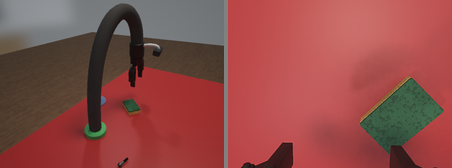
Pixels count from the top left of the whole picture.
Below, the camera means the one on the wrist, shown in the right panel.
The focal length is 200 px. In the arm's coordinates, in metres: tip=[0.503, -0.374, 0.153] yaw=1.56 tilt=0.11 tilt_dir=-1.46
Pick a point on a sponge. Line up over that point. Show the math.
Sponge: at (400, 114)
Where the gripper would land: (351, 111)
Gap right in the image ~ 0.065 m
Gap up in the image ~ 0.007 m
Image right, in the arm's axes = (cos(yaw), sin(yaw)) = (cos(1.56), sin(1.56)) = (0.011, 1.000)
Image up, in the arm's axes = (-sin(yaw), cos(yaw)) = (-1.000, 0.011)
Move = gap right * image right + gap up * image up = 0.065 * (0.011, 1.000) + 0.007 * (-1.000, 0.011) = (-0.006, 0.065) m
Goal = tip + move = (0.503, -0.374) + (-0.006, 0.065) = (0.497, -0.309) m
Length of the move = sqrt((-0.006)**2 + 0.065**2) = 0.065 m
Lined up before the move (within 0.02 m)? 0.065 >= 0.02, so no
